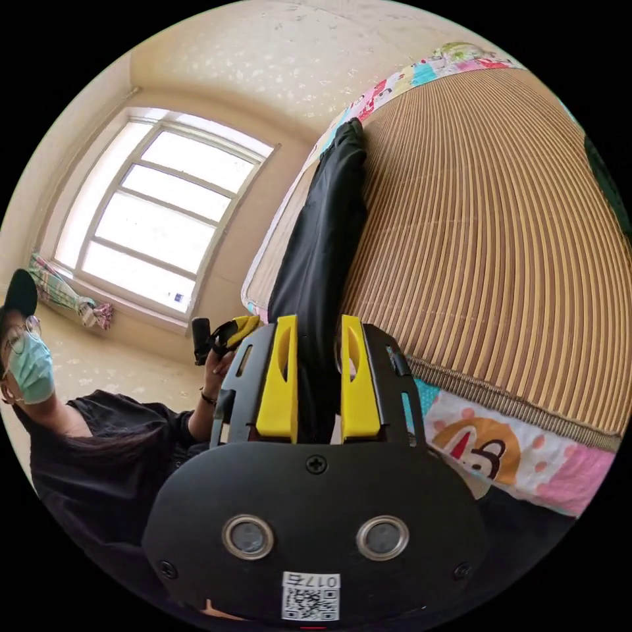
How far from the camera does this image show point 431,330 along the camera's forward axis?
0.411 feet

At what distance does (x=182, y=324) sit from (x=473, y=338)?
4.537 feet

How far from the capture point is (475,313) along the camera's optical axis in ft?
0.326

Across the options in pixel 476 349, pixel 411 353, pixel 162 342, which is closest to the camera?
pixel 476 349

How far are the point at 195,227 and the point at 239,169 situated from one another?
0.623 meters

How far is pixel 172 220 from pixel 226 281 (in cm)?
68.4

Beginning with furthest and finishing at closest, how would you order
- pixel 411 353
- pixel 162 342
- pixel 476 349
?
pixel 162 342
pixel 411 353
pixel 476 349

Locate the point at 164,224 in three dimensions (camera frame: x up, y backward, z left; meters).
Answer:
(0.748, -0.980, 1.129)

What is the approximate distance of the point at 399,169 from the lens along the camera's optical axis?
0.197m

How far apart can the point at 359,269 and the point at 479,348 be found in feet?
0.513

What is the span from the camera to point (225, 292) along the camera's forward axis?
1.187 metres

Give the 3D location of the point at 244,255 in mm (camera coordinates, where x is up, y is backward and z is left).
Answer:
(489, -1188, 494)

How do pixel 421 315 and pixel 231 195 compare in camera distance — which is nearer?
pixel 421 315

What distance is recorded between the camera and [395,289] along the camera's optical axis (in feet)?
0.531

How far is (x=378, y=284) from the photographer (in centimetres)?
18.0

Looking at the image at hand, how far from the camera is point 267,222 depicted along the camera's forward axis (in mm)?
1196

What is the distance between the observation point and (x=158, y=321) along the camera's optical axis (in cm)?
95.4

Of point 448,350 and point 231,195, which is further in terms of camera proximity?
point 231,195

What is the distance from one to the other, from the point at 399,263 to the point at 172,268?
1.419 meters

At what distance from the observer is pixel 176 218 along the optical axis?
1013mm

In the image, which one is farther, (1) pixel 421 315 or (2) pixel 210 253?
(2) pixel 210 253

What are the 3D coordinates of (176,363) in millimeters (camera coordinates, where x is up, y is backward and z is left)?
(-267, -1057, 962)

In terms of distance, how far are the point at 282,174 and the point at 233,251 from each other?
0.722 m
